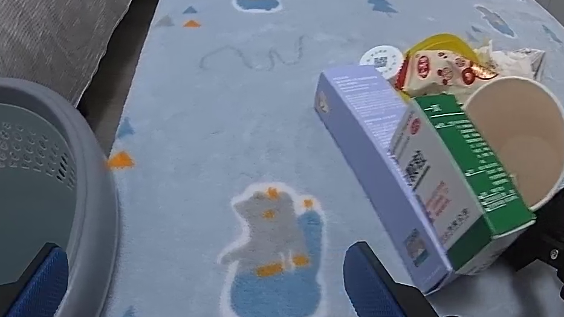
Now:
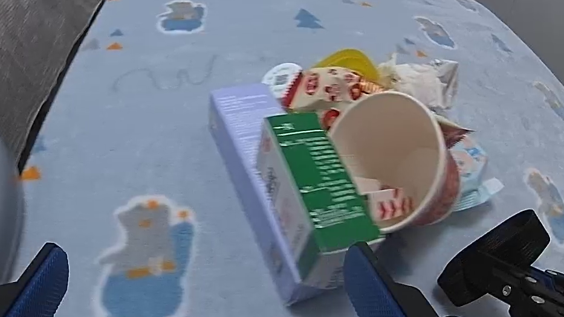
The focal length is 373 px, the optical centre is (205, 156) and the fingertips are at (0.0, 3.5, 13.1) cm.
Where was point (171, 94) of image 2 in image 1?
[266, 74]
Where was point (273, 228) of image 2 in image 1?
[417, 215]
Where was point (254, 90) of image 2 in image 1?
[364, 71]
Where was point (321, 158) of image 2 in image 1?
[472, 141]
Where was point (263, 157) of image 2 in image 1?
[407, 140]
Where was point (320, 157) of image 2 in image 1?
[471, 140]
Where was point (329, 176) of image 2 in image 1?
[484, 159]
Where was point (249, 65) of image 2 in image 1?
[340, 47]
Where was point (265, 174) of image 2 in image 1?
[407, 157]
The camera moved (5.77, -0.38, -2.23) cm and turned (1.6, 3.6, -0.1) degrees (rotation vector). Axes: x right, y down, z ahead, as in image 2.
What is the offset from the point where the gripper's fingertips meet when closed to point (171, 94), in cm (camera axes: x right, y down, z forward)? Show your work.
Same point in image 1: (266, 74)
Lens distortion: small
With the camera's turn undone = (266, 74) rotated by (-1.6, -3.6, 0.1) degrees = (242, 86)
Parallax in x = 242 − 171 = 71 px
Pixels from centre = 242 − 205 = 37 px
Depth = (focal length × move right − pixels from centre × move ahead) / parallax = (373 × 5.77 − 37 × (-2.23)) / 71 = (2152.21 − (-82.51)) / 71 = 2234.72 / 71 = 31.5 cm
Right of the camera = (x − centre x) × depth / focal length = (171 − 205) × 31.5 / 373 = -2.9 cm
Down from the camera = (y − centre y) × depth / focal length = (94 − 156) × 31.5 / 373 = -5.2 cm
Offset = (right, down, depth) − fingertips = (-2.9, -5.2, 31.5) − (0.0, 3.5, 13.1) = (-2.9, -8.7, 18.4) cm
Between the fingers? no
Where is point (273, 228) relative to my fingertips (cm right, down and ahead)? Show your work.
Same point in image 1: (417, 215)
Lens distortion: too large to triangulate
Depth by eye ≈ 18.5 cm
Right of the camera ≈ 3.5 cm
Down from the camera ≈ 3.7 cm
Offset = (right, down, depth) − fingertips = (3.5, 3.7, 18.5) − (0.0, 3.5, 13.1) = (3.5, 0.2, 5.4) cm
Between the fingers? no
